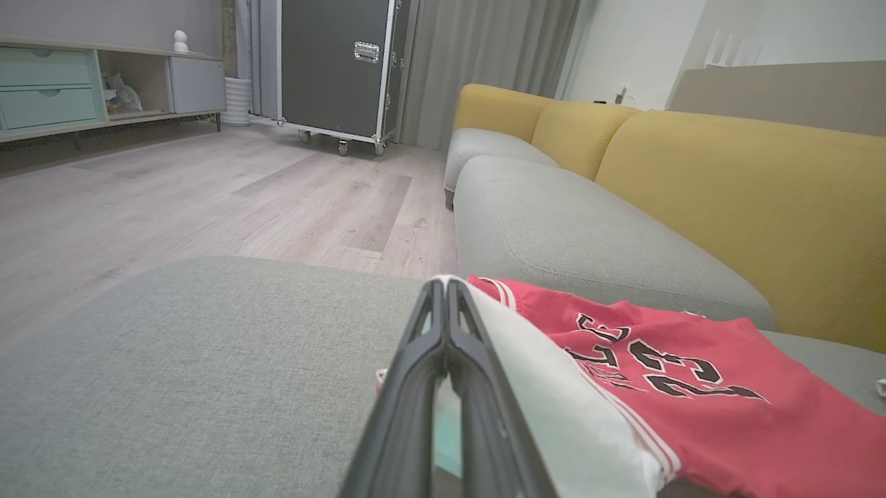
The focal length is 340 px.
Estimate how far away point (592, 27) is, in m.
2.605
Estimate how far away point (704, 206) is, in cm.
89.6
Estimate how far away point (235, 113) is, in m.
2.638
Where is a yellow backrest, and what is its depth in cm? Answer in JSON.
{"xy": [727, 194], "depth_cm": 82.9}
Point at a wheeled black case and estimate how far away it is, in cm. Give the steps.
Location: (339, 65)
Opposite edges: (281, 76), (392, 78)
Span in pixels = √((392 − 281)² + (78 − 76)²) = 111 px
Real span ≈ 73.2 cm
Depth = focal length × real span / span in pixels = 340 × 73.2 / 111 = 224.2 cm
